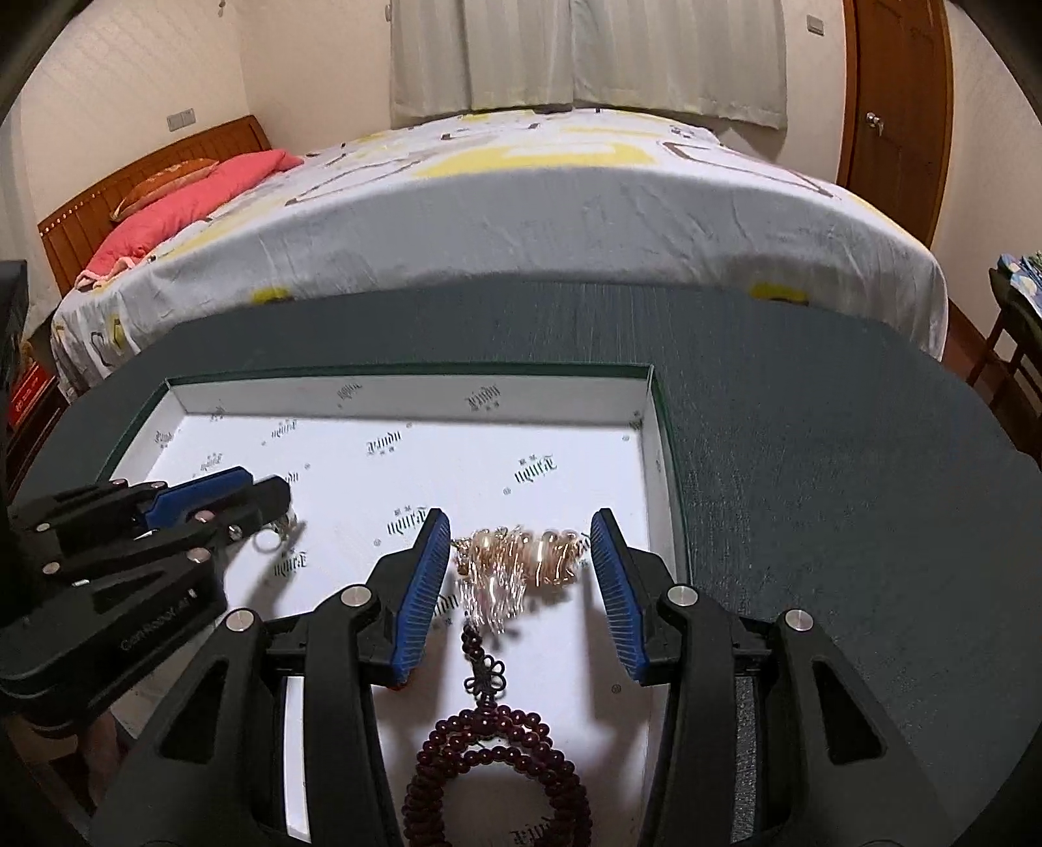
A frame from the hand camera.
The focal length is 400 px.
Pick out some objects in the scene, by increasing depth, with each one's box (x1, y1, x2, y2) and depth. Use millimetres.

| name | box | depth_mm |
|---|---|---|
| white box | [108, 365, 688, 847] | 190 |
| bed | [52, 108, 948, 394] | 315 |

